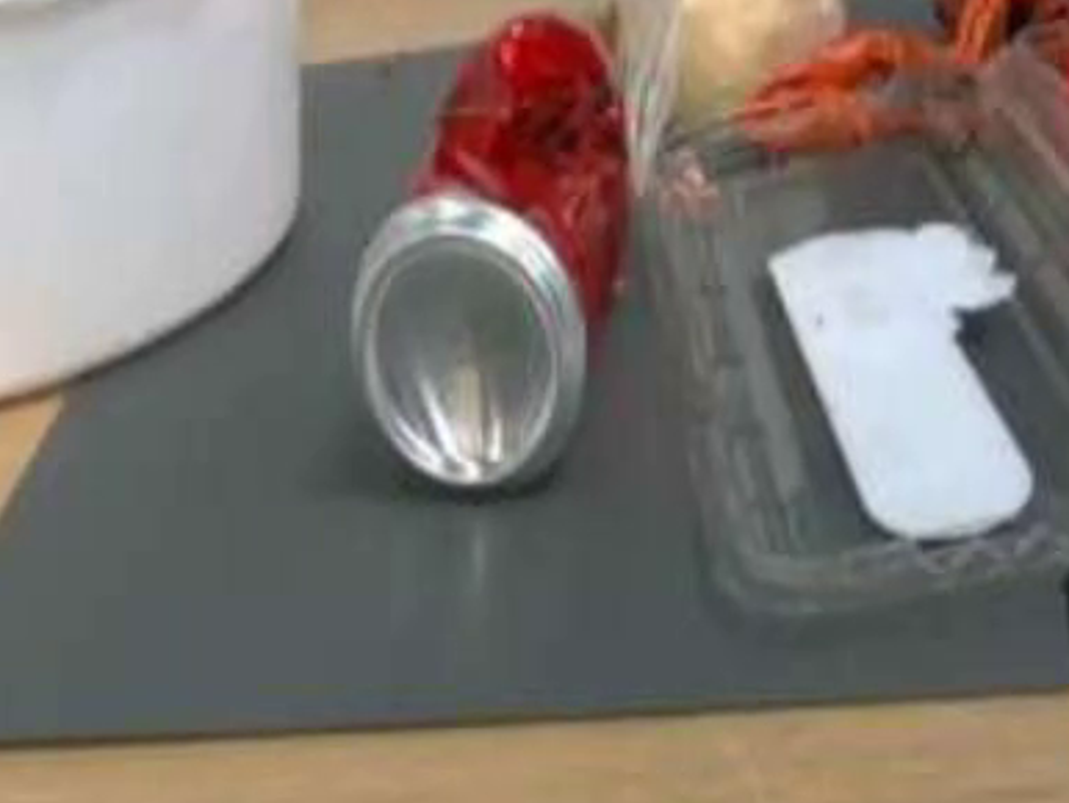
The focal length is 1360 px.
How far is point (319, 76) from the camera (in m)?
0.62
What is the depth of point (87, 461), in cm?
37.3
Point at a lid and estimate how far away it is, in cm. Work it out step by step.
Position in the image: (469, 317)
Opposite edges: (353, 340), (585, 340)
Apparent span = 585 − 353 = 232 px
Physical span ≈ 5.4 cm
Distance = focal length × physical span / apparent span = 1360 × 5.4 / 232 = 31.7 cm
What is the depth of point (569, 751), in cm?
25.9
